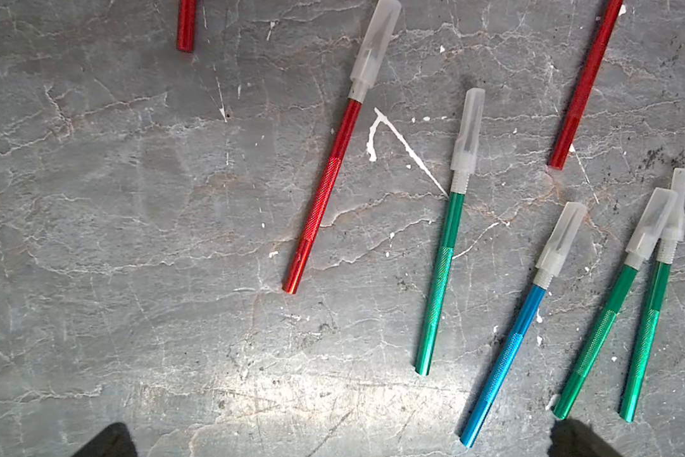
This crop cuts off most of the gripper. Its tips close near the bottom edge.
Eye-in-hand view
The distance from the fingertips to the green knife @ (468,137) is 16 cm.
